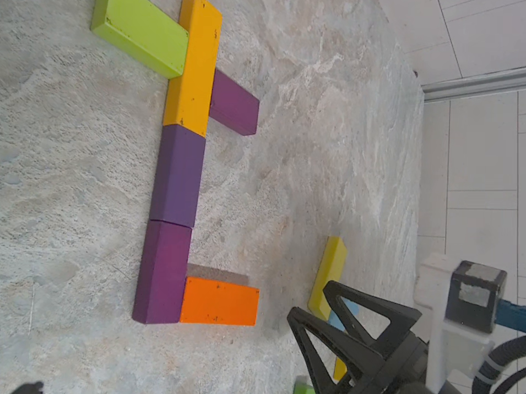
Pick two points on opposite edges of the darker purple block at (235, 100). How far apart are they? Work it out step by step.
True size ≈ 3.4 cm
Edges: (220, 122), (244, 88)
Apparent size = √((244 − 220)² + (122 − 88)²) = 42 px
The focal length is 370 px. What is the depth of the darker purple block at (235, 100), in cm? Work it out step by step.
Distance = focal length × true size / apparent size = 370 × 3.4 / 42 = 30.0 cm
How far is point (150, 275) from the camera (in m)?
0.23
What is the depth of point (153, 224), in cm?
23.4
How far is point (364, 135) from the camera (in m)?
0.54
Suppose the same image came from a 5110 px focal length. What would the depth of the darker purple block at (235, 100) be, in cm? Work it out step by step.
Distance = focal length × true size / apparent size = 5110 × 3.4 / 42 = 413.7 cm
